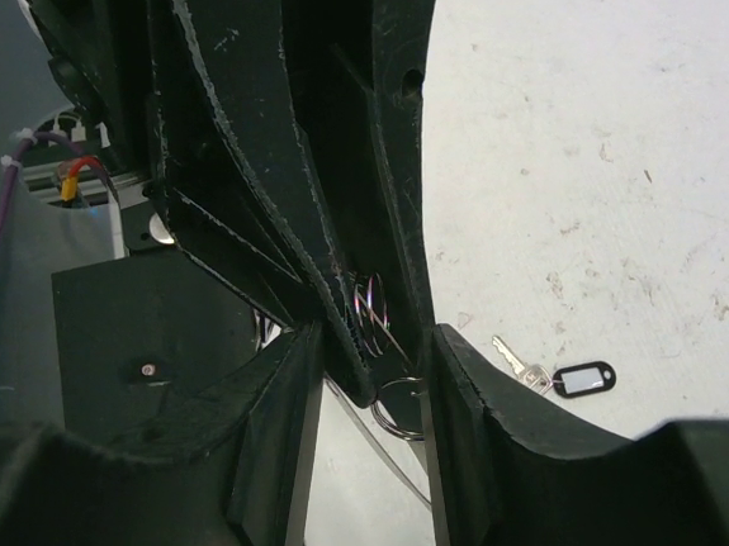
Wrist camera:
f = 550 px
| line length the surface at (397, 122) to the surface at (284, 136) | 3 cm |
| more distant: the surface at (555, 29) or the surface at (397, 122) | The surface at (555, 29) |
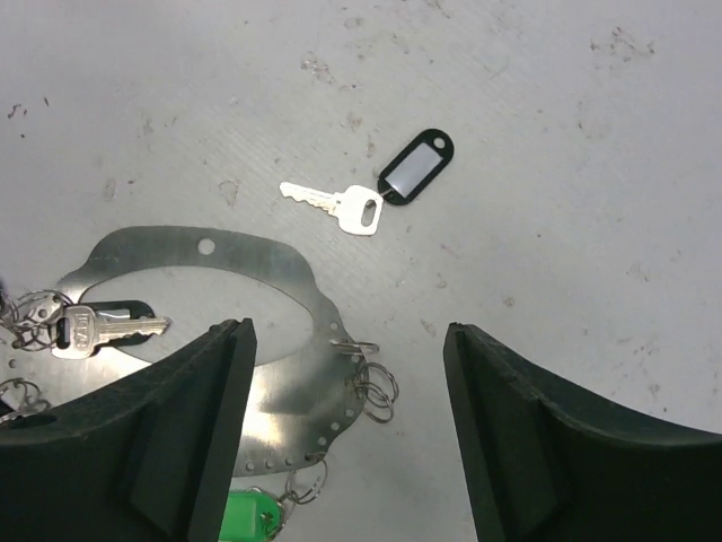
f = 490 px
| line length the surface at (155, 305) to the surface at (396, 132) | 15 cm |
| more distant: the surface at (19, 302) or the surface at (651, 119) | The surface at (651, 119) |
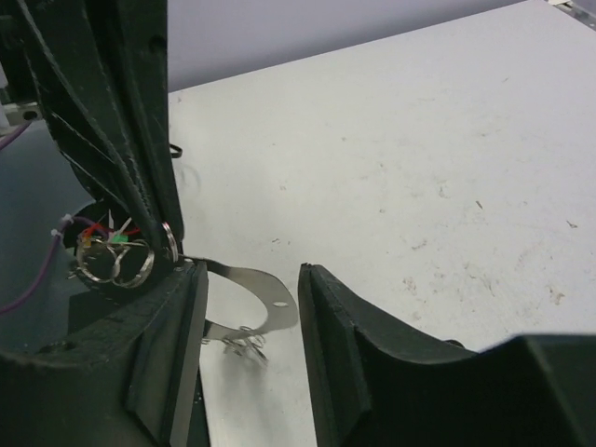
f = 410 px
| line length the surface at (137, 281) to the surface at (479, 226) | 40 cm |
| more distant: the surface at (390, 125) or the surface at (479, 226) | The surface at (390, 125) |
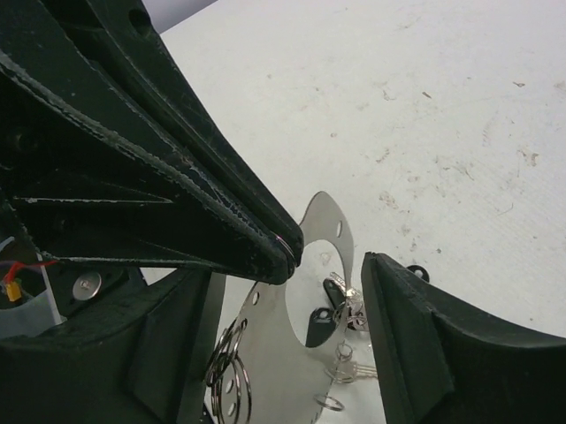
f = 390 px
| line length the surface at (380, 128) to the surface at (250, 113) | 16 cm |
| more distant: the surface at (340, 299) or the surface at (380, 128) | The surface at (380, 128) |
